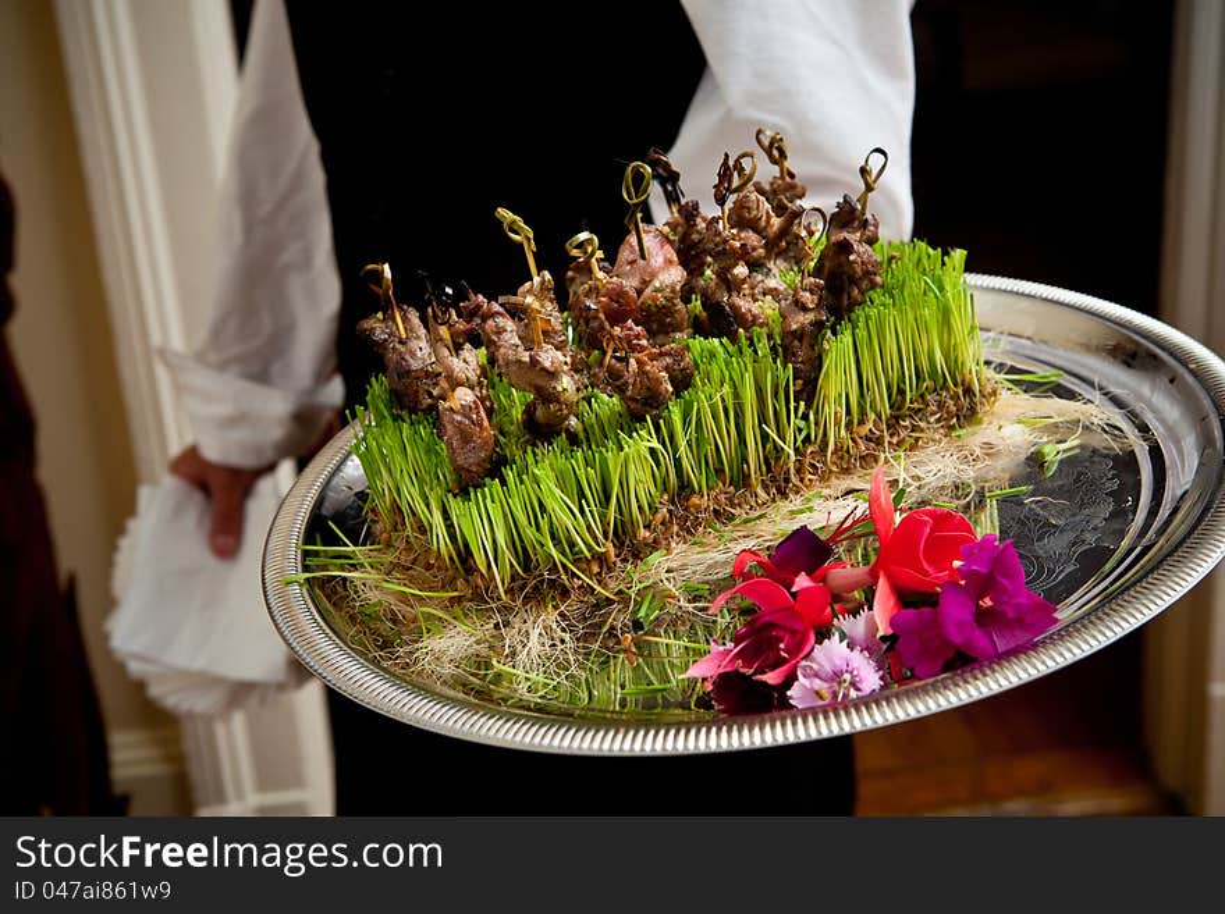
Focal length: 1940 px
**Where along the depth axis is the shirt cuff, counting from the camera? [meters]**
1.247 m.

**Tell me: the skewer with curled end at (538, 348) or the black trousers, which is nearer the camera?**
The skewer with curled end.

**Need the farther of the point at (628, 344) and the point at (24, 728) from the camera.**
The point at (24, 728).

**depth from camera for the wooden skewer stick at (529, 249)
[meters]**
0.895 m.

**depth from camera for the point at (937, 644)
[meters]**
0.806 m.

**From this vantage point, how far off is the point at (453, 643)? [meters]**
0.876 m.

**Measure the straight-line distance from the skewer with curled end at (538, 348) to the wooden skewer stick at (529, 249). [meters]**
0.046 m.

